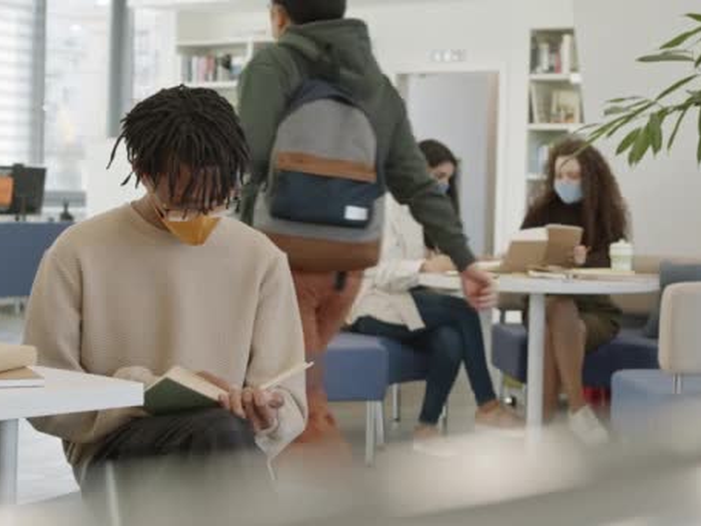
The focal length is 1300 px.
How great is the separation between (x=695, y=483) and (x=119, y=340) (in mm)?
1945

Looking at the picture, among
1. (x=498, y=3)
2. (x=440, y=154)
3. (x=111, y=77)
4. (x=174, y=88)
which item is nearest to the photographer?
(x=174, y=88)

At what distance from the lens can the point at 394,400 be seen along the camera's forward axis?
5.82m

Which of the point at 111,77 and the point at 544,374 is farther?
the point at 111,77

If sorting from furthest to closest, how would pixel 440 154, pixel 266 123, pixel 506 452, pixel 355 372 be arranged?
pixel 440 154 > pixel 355 372 > pixel 266 123 > pixel 506 452

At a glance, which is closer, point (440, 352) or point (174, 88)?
point (174, 88)

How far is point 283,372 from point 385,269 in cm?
306

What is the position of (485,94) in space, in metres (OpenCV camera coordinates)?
(1.13, -1.42, 10.99)

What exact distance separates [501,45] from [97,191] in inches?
144

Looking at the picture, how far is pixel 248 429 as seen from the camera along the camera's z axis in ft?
6.84

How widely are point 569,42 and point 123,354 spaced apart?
8.30 meters

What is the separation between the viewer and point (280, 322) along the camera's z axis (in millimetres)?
2260

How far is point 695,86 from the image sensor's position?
624cm

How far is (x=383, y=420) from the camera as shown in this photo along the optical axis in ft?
18.0

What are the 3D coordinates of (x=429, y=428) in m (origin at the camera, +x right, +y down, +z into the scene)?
(0.28, 0.59, 4.69)

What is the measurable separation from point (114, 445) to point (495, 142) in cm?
929

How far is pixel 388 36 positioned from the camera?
35.9ft

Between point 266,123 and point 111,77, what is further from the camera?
point 111,77

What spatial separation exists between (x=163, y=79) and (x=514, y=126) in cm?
354

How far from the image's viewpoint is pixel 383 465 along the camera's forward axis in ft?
0.89

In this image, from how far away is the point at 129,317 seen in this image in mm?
2164

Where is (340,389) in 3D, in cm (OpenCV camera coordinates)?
(-4, 45, 463)

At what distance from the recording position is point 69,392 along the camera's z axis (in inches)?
69.4
